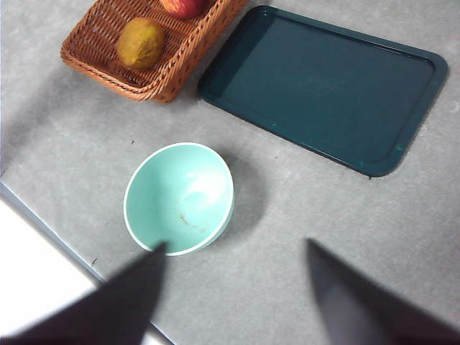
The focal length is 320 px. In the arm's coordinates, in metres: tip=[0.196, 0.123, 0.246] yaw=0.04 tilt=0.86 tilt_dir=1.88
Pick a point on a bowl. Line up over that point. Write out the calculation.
Bowl: pixel (177, 204)
Going straight down, the gripper lands at: (302, 297)
Gap right in the picture ≈ -0.137 m
Gap up in the picture ≈ 0.105 m
Picture right, in the arm's axes = (cos(yaw), sin(yaw)) = (cos(0.04), sin(0.04)) = (0.999, 0.040)
Picture up, in the arm's axes = (-sin(yaw), cos(yaw)) = (-0.040, 0.999)
Move = gap right × picture right + gap up × picture up = -0.137 × (0.999, 0.040) + 0.105 × (-0.040, 0.999) = (-0.141, 0.099) m
Goal = tip + move = (0.196, 0.123) + (-0.141, 0.099) = (0.055, 0.222) m
Length of the move = √((-0.141)² + 0.099²) = 0.172 m
Lined up already (within 0.02 m)? 0.172 ≥ 0.02, so no
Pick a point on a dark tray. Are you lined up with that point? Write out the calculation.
Dark tray: pixel (347, 93)
Going straight down, the gripper lands at: (302, 297)
Gap right in the picture ≈ 0.072 m
Gap up in the picture ≈ 0.220 m
Picture right, in the arm's axes = (cos(yaw), sin(yaw)) = (cos(0.04), sin(0.04)) = (0.999, 0.040)
Picture up, in the arm's axes = (-sin(yaw), cos(yaw)) = (-0.040, 0.999)
Move = gap right × picture right + gap up × picture up = 0.072 × (0.999, 0.040) + 0.220 × (-0.040, 0.999) = (0.063, 0.223) m
Goal = tip + move = (0.196, 0.123) + (0.063, 0.223) = (0.259, 0.346) m
Length of the move = √(0.063² + 0.223²) = 0.232 m
Lined up (within 0.02 m)? 0.232 ≥ 0.02, so no
